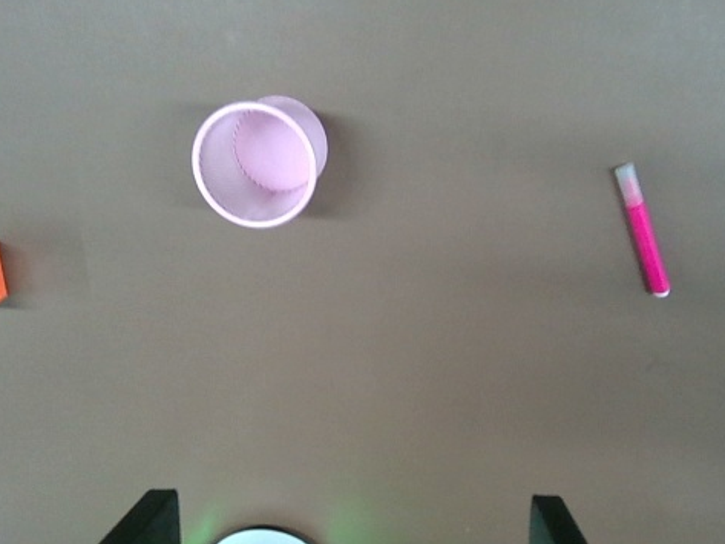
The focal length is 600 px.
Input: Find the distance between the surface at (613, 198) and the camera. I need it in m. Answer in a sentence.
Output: I'd estimate 0.521 m.
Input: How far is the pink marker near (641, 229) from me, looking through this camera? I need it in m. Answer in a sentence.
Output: It's roughly 0.520 m from the lens.
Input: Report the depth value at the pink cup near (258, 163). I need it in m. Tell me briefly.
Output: 0.525 m or so.
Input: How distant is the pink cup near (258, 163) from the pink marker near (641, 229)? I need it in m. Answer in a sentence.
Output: It's about 0.343 m.
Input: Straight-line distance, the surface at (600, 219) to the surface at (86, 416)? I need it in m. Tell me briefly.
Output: Looks like 0.557 m.
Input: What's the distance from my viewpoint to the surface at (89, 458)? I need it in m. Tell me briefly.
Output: Roughly 0.657 m from the viewpoint.
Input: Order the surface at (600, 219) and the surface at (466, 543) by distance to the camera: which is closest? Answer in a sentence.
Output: The surface at (600, 219) is closer to the camera.
